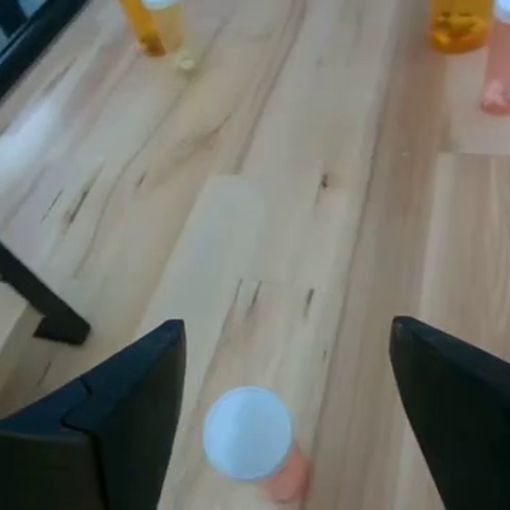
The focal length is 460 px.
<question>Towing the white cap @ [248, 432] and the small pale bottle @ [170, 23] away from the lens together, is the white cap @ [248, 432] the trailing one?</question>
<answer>yes</answer>
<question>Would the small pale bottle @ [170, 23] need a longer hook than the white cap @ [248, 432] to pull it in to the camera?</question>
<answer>yes</answer>
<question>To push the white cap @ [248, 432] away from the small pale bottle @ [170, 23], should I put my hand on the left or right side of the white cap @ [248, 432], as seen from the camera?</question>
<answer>left</answer>
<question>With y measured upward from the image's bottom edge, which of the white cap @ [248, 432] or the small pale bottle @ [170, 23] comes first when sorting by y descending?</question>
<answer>the small pale bottle</answer>
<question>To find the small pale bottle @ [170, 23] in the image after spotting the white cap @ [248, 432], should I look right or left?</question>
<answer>left</answer>
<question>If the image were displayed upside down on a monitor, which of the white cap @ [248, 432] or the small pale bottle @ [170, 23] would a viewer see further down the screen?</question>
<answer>the small pale bottle</answer>
